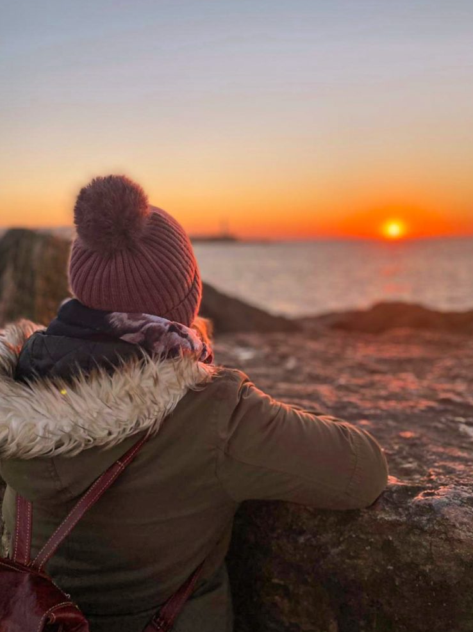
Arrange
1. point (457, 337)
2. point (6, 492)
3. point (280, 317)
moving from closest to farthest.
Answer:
point (6, 492), point (457, 337), point (280, 317)

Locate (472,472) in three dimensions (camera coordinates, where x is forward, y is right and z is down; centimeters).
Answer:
(238, 97, 64)

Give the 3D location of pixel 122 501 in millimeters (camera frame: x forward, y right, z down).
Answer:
(1782, -352, 572)

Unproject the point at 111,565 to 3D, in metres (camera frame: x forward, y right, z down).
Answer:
(1.86, -0.40, 0.80)

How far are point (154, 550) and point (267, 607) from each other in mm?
639

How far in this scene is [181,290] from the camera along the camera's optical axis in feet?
6.28

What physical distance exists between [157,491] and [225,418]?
0.32 m

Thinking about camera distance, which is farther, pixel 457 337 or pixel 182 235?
pixel 457 337

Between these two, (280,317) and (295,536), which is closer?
(295,536)

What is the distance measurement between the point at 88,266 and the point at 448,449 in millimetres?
1859

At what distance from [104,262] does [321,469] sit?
3.11 feet

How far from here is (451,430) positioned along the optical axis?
3.02m

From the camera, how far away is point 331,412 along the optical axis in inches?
132

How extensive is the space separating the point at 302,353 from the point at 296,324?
2.48 m

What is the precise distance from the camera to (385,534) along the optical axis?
2.03m

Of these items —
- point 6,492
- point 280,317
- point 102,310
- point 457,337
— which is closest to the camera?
point 102,310

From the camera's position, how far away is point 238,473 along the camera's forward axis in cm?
177

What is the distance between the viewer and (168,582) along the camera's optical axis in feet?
6.18

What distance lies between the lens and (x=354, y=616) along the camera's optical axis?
206 centimetres

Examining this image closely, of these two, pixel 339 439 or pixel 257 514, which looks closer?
pixel 339 439

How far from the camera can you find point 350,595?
6.74ft

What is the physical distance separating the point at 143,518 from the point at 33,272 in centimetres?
473

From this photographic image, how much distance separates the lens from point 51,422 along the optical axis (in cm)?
165
